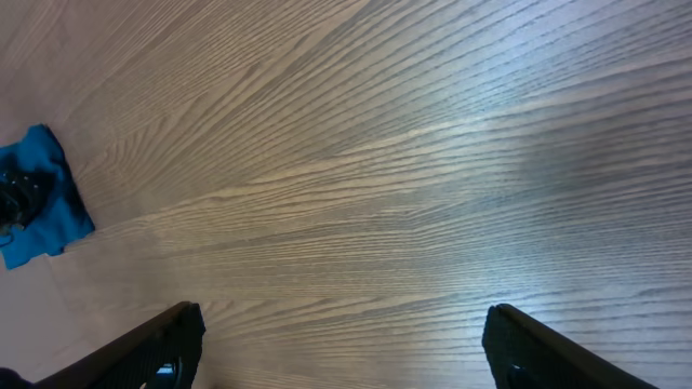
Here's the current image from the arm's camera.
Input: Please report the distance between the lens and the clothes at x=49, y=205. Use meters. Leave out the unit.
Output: 0.648
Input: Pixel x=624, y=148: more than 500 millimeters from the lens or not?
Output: nope
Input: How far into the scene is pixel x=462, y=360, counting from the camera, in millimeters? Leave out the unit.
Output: 360
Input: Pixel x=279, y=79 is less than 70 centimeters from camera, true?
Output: yep
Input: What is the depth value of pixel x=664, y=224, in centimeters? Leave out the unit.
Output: 24.6
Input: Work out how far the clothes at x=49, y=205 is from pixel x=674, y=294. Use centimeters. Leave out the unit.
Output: 88.4
